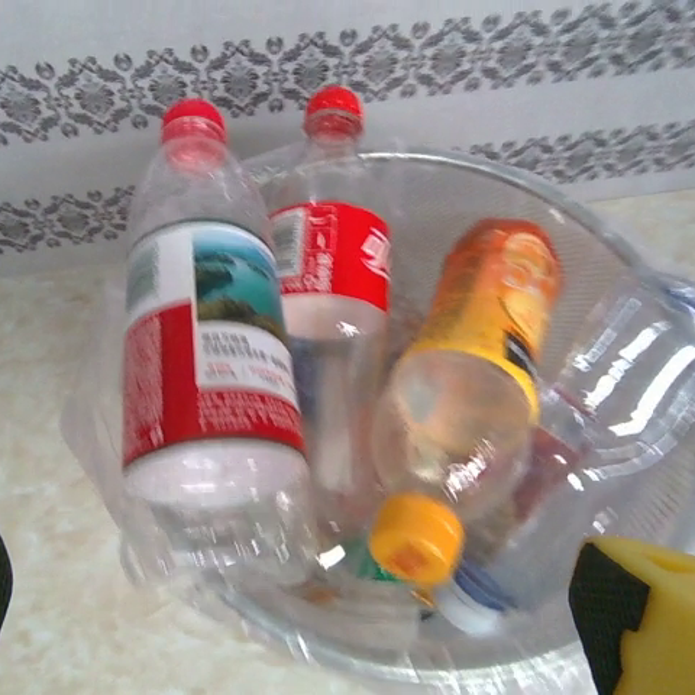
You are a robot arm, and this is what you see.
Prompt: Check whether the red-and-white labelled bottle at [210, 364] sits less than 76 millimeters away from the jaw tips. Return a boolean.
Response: false

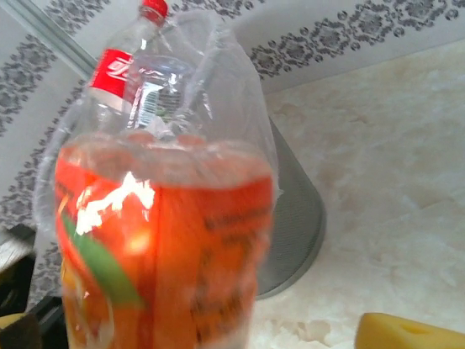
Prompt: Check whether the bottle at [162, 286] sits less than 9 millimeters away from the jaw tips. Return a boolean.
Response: false

